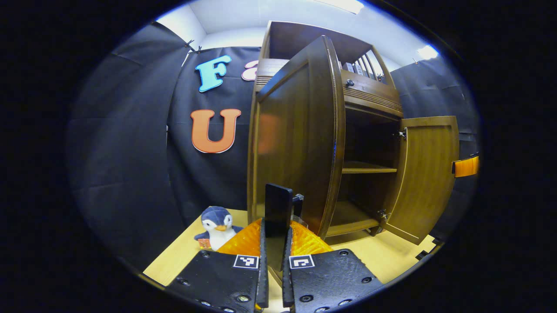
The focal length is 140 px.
Looking at this photo, what's the depth of the spot at (213, 111)? 0.743 metres.
Camera-to-plush penguin seen at (217, 221) range? It's about 0.336 metres away.
What is the distance between the spot at (213, 111) and the plush penguin seen at (217, 221), measured point to point? Roughly 0.702 metres.
From the viewpoint of this shot, is the spot at (250, 79) under 0.5 metres away? no
Tell me the distance between the spot at (229, 140) and the spot at (386, 181). It's about 0.838 metres.
Find the depth of the spot at (226, 143). Around 0.768 metres.
